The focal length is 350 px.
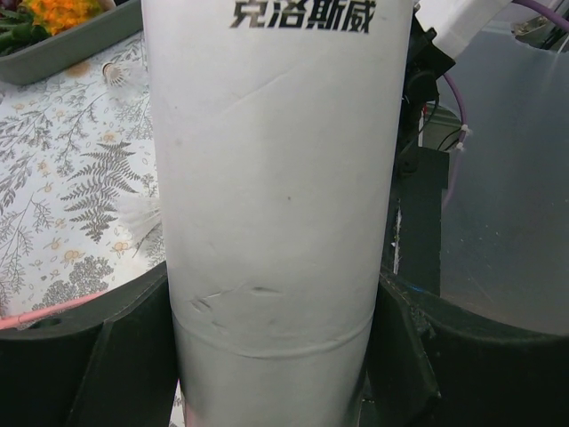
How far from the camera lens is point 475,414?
0.207 feet

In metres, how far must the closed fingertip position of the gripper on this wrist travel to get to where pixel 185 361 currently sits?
0.059

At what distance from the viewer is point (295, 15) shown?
0.060 m

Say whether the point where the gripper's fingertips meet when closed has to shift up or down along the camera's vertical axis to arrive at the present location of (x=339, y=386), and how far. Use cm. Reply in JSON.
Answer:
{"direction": "down", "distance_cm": 3.0}

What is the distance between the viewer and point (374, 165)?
0.078m

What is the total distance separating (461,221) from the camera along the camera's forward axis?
0.457 meters

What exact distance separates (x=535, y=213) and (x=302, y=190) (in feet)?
1.714

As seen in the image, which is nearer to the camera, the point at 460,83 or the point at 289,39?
the point at 289,39

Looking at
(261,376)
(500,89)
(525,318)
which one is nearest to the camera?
(261,376)

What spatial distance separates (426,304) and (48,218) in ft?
1.606

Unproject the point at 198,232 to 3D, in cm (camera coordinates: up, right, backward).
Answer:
(-0.4, -1.8, -7.8)

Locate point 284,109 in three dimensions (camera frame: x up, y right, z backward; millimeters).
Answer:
(20, 1, -65)

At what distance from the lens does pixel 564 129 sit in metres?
0.533

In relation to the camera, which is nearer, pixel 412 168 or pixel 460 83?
pixel 412 168

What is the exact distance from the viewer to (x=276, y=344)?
0.084 m

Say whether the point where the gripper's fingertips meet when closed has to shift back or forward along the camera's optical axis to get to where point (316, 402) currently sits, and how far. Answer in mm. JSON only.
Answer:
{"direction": "back", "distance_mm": 52}

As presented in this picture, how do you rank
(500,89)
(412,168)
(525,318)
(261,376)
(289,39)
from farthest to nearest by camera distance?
1. (500,89)
2. (412,168)
3. (525,318)
4. (261,376)
5. (289,39)

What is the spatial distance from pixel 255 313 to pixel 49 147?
541mm

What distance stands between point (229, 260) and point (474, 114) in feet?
1.941

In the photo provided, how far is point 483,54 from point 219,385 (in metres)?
0.718

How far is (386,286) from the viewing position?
0.348 feet

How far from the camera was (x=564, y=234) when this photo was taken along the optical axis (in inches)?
17.77

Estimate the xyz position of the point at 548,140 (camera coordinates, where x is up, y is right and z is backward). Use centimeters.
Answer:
(11.6, 41.1, -52.3)

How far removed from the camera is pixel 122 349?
79mm

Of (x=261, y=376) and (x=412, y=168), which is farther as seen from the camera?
(x=412, y=168)

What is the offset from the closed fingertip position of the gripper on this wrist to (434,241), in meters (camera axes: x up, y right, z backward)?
(-0.013, 0.200, -0.290)

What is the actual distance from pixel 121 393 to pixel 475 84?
2.187 ft
